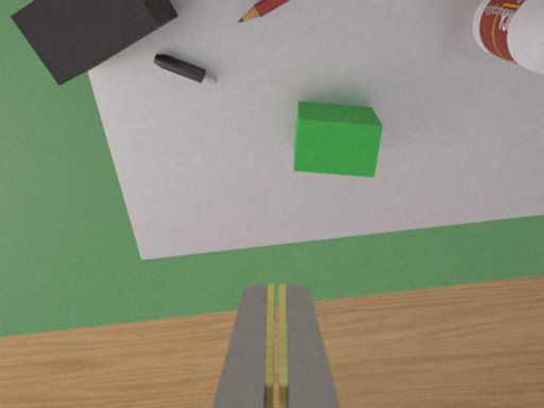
**Question:** How far left/right, up/down and in/out from the fingertips is the box at 87,30 (meters)? A rough figure will do.
**Answer:** 0.13 meters left, then 0.02 meters up, then 0.27 meters forward

**Question:** gripper has to go left to reach the bottle at 512,31?
**Answer:** no

**Question:** How far is the surface at 281,0 from the fingertips, broken down into sideways, up-down and forward-back (meters)? A rough figure will do.
**Answer:** 0.00 meters right, then 0.04 meters up, then 0.33 meters forward

**Question:** Under 0.85 meters from my fingertips to the surface at 170,262?
**Answer:** yes

**Question:** The gripper must shift which way to line up with the plug at 183,68, left or right?
**Answer:** left

**Question:** How far ahead of the fingertips, in the direction they point, is the plug at 183,68 (meters)? A rough figure will do.
**Answer:** 0.33 meters

